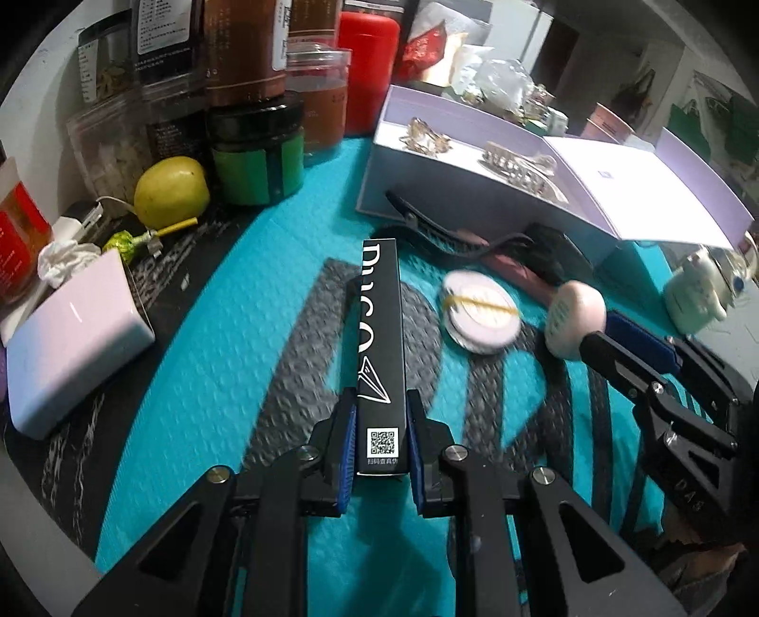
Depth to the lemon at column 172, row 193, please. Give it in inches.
5.5 in, roughly.
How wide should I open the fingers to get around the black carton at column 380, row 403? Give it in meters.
I'd say 0.018 m.
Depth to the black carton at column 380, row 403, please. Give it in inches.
About 4.1 in from the camera.
